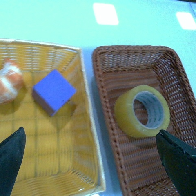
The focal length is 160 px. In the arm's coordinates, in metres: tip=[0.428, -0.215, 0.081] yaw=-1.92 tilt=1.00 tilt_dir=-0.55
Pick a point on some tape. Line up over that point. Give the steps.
Tape: at (128, 123)
Going straight down, the gripper lands at: (39, 162)
Gap right in the picture ≈ 0.160 m
Gap up in the picture ≈ 0.075 m
Picture right, in the arm's axes = (cos(yaw), sin(yaw)) = (cos(-1.92), sin(-1.92)) = (-0.342, -0.940)
Picture up, in the arm's axes = (-sin(yaw), cos(yaw)) = (0.940, -0.342)
Move = gap right · picture right + gap up · picture up = 0.160 · (-0.342, -0.940) + 0.075 · (0.940, -0.342) = (0.016, -0.176) m
Target = tip + move = (0.428, -0.215) + (0.016, -0.176) = (0.444, -0.391) m
Distance to move = √(0.016² + (-0.176)²) = 0.177 m
Lined up to begin with (within 0.02 m)? 0.177 ≥ 0.02, so no
